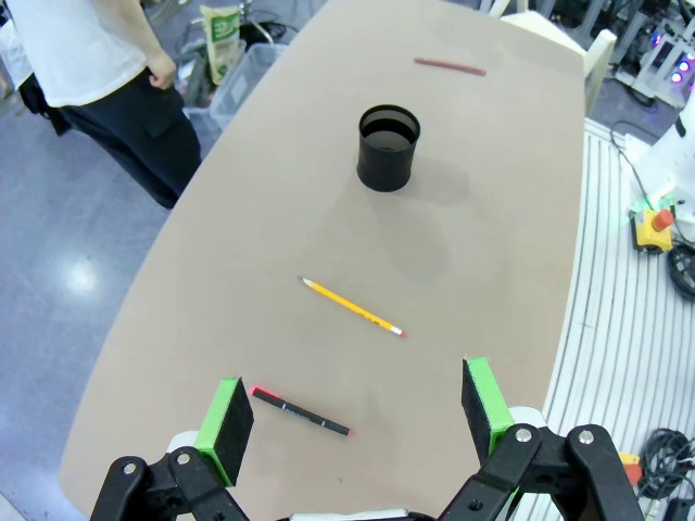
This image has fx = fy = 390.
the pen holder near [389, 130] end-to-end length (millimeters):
125
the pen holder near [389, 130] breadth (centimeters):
7.4
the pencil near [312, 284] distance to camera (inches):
20.5
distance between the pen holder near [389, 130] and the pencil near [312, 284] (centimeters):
24.7
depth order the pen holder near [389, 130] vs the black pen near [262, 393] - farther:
pen holder
